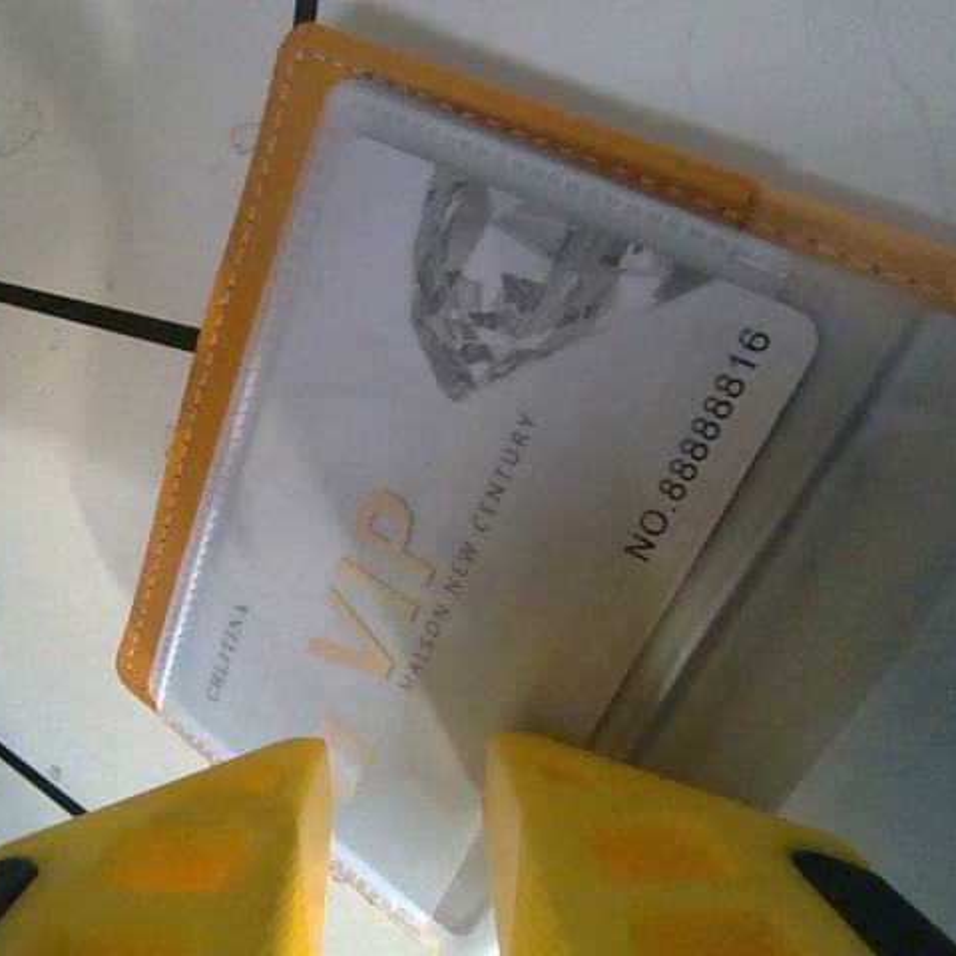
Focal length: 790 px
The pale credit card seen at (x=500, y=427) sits 4.3 centimeters from the gripper's fingertips.
